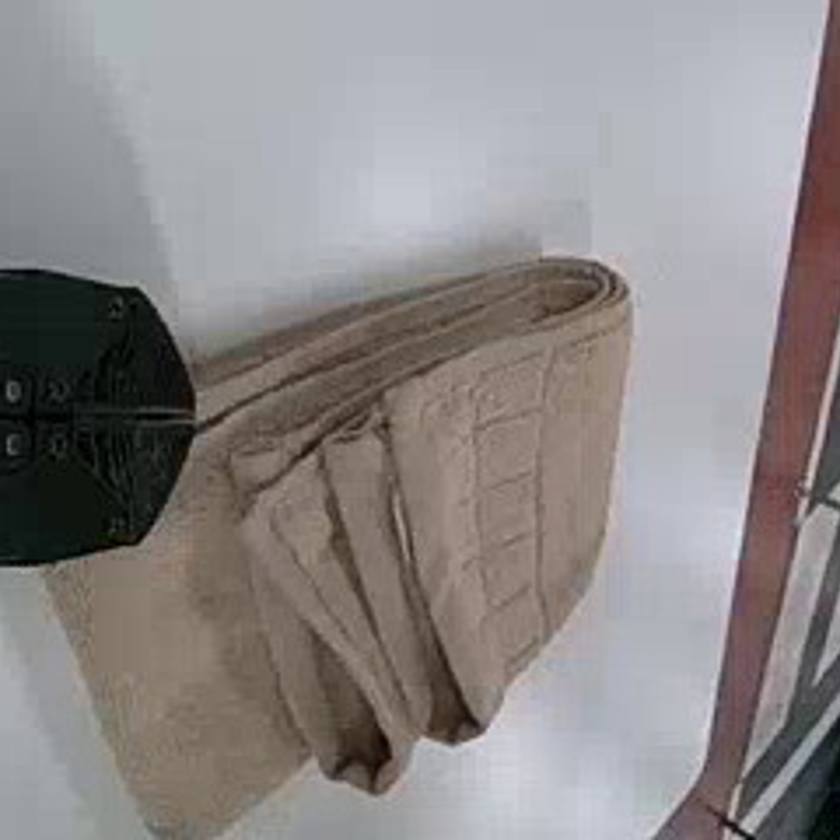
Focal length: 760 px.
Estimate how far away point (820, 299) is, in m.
2.787
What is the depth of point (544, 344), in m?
0.279
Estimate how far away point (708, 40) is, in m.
0.351
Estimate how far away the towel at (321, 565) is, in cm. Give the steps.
Real size ≈ 21.9 cm
Edge pixels: (76, 647), (610, 469)
Apparent size = √((610 − 76)² + (647 − 469)²) = 563 px
Depth = focal length × real size ÷ apparent size = 760 × 21.9 ÷ 563 = 29.6 cm
